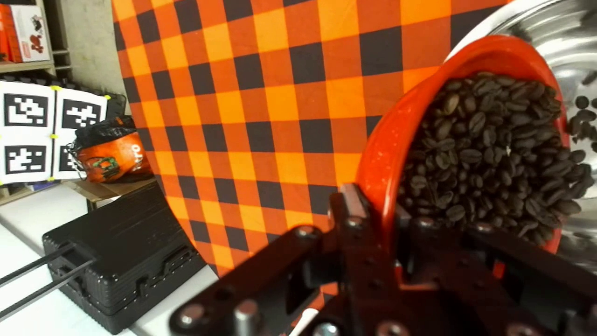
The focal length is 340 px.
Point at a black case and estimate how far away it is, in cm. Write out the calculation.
Position in the image: (116, 251)
Edge pixels: (92, 211), (151, 308)
Span in pixels = sqrt((151 - 92)^2 + (308 - 211)^2) = 114 px
Real span: about 48.3 cm
Distance from the camera = focal length * real span / span in pixels = 340 * 48.3 / 114 = 144.1 cm
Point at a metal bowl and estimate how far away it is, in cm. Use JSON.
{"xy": [572, 51], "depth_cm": 24.6}
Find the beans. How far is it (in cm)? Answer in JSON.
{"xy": [485, 154], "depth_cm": 18.6}
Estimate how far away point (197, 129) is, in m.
0.504
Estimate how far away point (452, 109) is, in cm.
17.6
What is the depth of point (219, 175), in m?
0.514
